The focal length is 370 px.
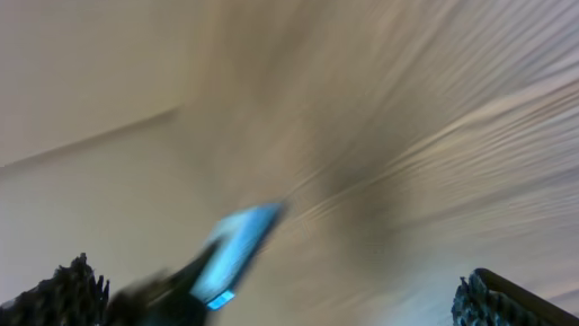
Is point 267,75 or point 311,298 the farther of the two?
point 311,298

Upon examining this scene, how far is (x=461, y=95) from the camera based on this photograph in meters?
0.314

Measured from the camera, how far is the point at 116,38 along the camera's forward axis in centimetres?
55.1

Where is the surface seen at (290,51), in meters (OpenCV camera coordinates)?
(0.001, -0.143, 0.466)

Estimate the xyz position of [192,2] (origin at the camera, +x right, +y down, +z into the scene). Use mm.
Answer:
(-155, -255, 573)

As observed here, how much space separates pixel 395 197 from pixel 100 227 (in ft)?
2.255

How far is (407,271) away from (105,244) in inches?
26.21

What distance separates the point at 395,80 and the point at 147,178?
716mm

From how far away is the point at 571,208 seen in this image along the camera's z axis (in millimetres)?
286

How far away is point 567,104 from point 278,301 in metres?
0.807

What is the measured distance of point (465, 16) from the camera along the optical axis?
28.2 centimetres

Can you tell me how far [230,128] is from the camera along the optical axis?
2.331 ft

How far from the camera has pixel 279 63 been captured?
0.495 m

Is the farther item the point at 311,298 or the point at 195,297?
the point at 311,298

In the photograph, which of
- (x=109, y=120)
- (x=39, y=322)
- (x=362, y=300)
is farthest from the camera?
(x=109, y=120)

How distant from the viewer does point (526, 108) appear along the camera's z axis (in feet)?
0.913

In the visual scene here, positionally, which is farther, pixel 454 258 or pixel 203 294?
pixel 454 258

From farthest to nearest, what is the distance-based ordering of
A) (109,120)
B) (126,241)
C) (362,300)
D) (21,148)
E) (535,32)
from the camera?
(126,241) > (109,120) > (21,148) > (362,300) > (535,32)

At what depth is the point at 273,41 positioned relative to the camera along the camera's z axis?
48.4 cm

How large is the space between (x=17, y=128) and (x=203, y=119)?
0.331 m

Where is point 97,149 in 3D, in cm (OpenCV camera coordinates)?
(-45.8, -3.3, 86.8)

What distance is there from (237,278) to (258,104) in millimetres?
371

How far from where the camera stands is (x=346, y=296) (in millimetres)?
641
